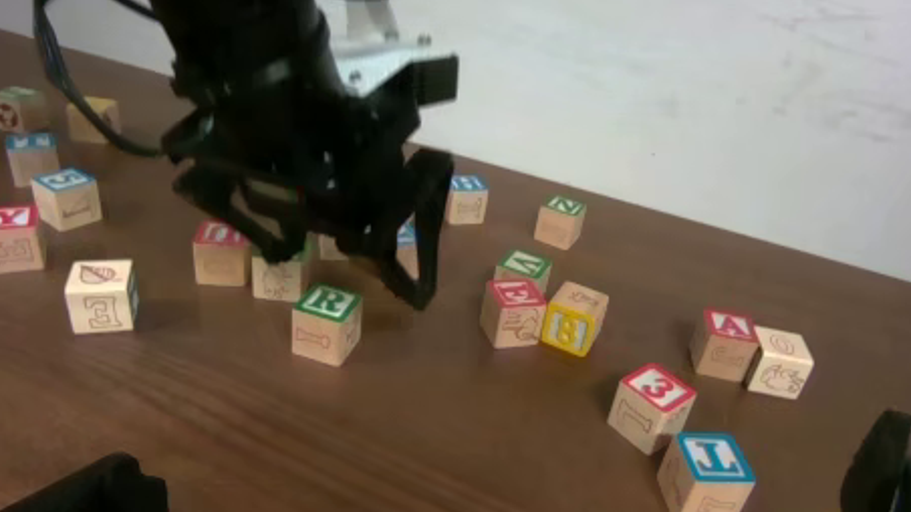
**Reading the photo as a north-up map, which of the blue-lettered cube near 67,198 or the yellow-faced cube near 579,307 would you reach first when walking in from its northern edge?**
the blue-lettered cube

**From the camera's view, does putting your hand on the left side of the yellow-faced cube near 579,307 and pushing move the yellow-faced cube near 579,307 toward the blue-lettered cube near 67,198?**
no

**If this image were projected onto a thin screen and watched from behind the screen, would the yellow-faced cube near 579,307 appear to the right or left of the blue-lettered cube near 67,198?**
left

